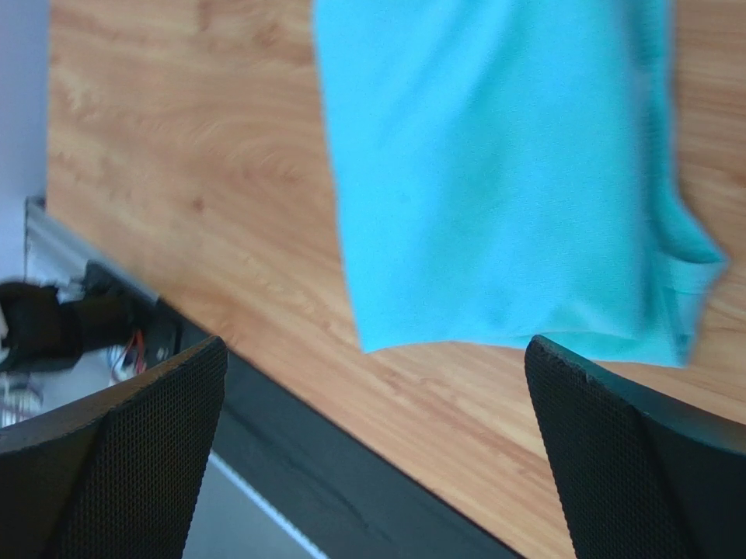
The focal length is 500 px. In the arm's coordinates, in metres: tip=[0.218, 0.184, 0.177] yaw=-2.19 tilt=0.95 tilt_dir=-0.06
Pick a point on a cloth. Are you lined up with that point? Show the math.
Cloth: pixel (521, 231)
Where the gripper would land if lowered vertically: (543, 282)
Gap right in the image ≈ -0.014 m
Gap up in the image ≈ 0.026 m
Image right, in the arm's axes = (cos(yaw), sin(yaw)) = (cos(-2.19), sin(-2.19)) = (-0.580, -0.814)
Image up, in the arm's axes = (-sin(yaw), cos(yaw)) = (0.814, -0.580)
Move = gap right × image right + gap up × image up = -0.014 × (-0.580, -0.814) + 0.026 × (0.814, -0.580) = (0.029, -0.004) m
Goal = tip + move = (0.218, 0.184) + (0.029, -0.004) = (0.247, 0.180) m
Distance to move = √(0.029² + (-0.004)²) = 0.029 m
Lined up (within 0.02 m)? 0.029 ≥ 0.02, so no
